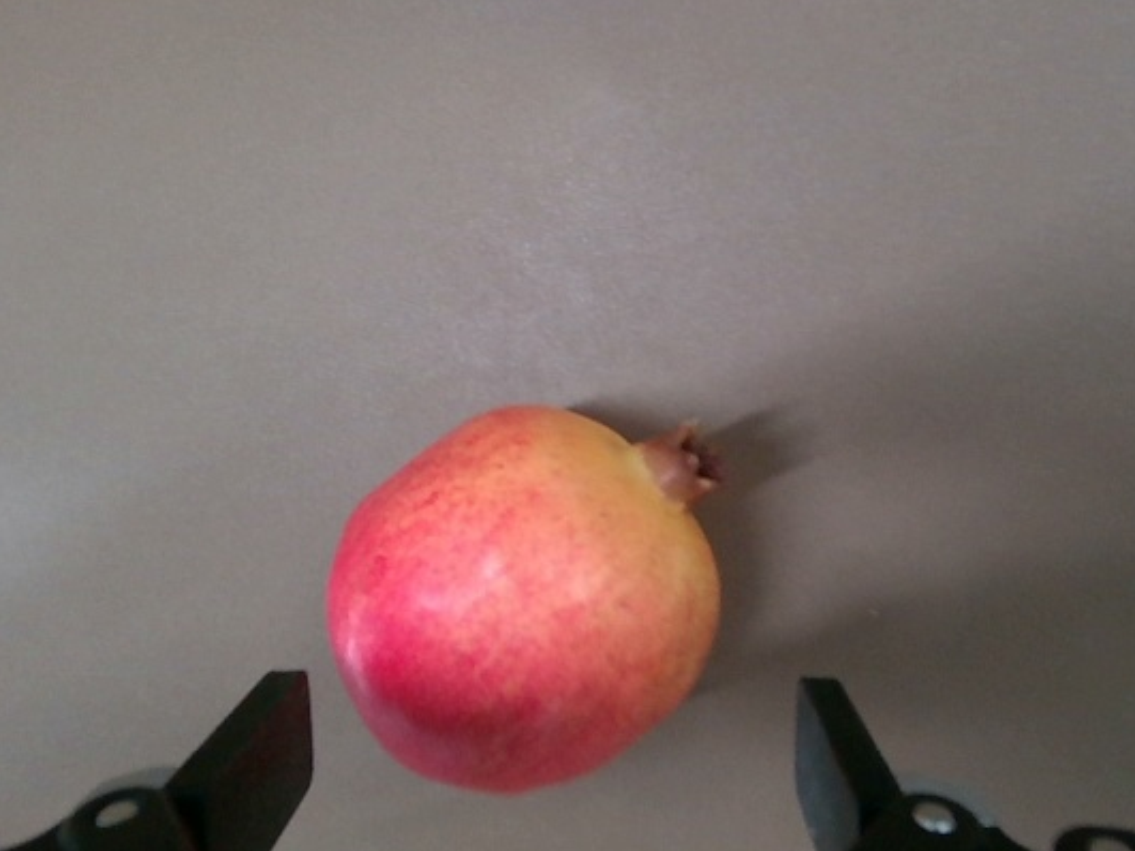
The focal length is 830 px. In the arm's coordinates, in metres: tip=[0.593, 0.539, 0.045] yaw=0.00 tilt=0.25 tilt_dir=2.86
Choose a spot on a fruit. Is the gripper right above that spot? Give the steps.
Fruit: at (526, 595)
Spot straight below the gripper: (560, 695)
Gap right in the picture ≈ 0.002 m
Gap up in the picture ≈ 0.027 m
Picture right, in the arm's axes = (cos(yaw), sin(yaw)) = (cos(0.00), sin(0.00)) = (1.000, 0.000)
Picture up, in the arm's axes = (-sin(yaw), cos(yaw)) = (0.000, 1.000)
Move = gap right · picture right + gap up · picture up = 0.002 · (1.000, 0.000) + 0.027 · (0.000, 1.000) = (0.002, 0.027) m
Target = tip + move = (0.593, 0.539) + (0.002, 0.027) = (0.595, 0.566) m
Length of the move = √(0.002² + 0.027²) = 0.027 m
Lined up (within 0.02 m)? 0.027 ≥ 0.02, so no
